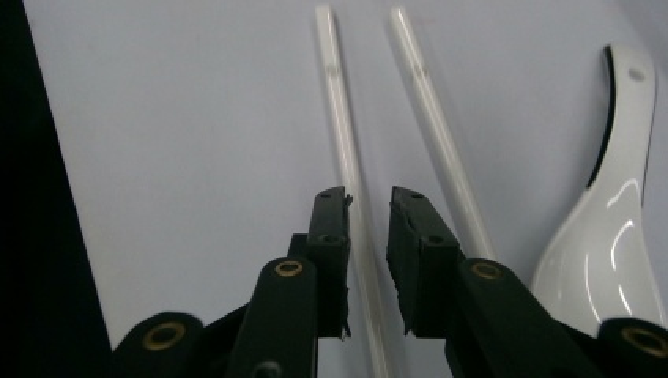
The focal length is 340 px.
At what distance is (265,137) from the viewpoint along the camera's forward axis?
134 millimetres

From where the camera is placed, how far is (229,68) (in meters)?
0.141

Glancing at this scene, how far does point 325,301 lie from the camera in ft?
0.227

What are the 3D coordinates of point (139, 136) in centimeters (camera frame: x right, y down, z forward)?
(-7.7, -2.1, 13.5)

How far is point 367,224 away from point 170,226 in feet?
0.242

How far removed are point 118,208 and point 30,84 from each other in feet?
0.230

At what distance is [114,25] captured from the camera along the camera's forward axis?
14.7 centimetres

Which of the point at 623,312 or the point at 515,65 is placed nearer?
the point at 623,312

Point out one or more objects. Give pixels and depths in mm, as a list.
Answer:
- spoon (612, 237): 115 mm

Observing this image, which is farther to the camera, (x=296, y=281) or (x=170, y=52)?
(x=170, y=52)

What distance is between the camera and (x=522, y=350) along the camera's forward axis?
1.86 inches

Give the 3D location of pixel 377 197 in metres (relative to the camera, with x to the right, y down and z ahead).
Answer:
(0.016, 0.003, 0.125)

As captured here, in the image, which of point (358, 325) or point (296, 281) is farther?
point (358, 325)

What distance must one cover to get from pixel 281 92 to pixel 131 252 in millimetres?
83

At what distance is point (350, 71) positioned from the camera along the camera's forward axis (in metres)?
0.139

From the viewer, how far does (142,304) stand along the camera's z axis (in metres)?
0.121

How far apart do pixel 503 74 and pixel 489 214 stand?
5.8 centimetres

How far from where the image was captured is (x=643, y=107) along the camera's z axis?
4.84 inches
